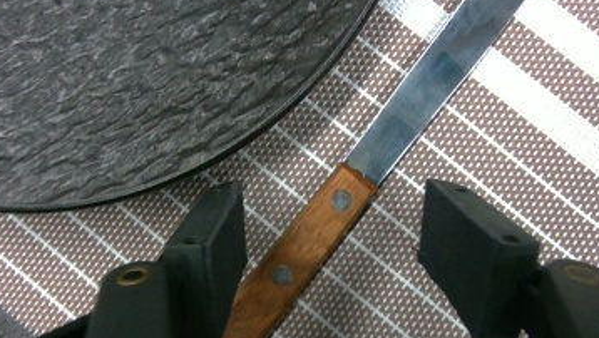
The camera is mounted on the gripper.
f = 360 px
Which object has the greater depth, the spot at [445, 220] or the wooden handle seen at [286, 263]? The wooden handle seen at [286, 263] is deeper.
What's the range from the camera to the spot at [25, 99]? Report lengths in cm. I'd say 10 centimetres.
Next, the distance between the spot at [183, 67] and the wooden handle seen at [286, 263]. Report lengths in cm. Best guess: 6 centimetres.
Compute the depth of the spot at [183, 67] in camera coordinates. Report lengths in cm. Depth: 11 centimetres.
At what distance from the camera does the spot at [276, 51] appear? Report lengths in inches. Around 4 inches.
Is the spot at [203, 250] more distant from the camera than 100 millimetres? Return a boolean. false
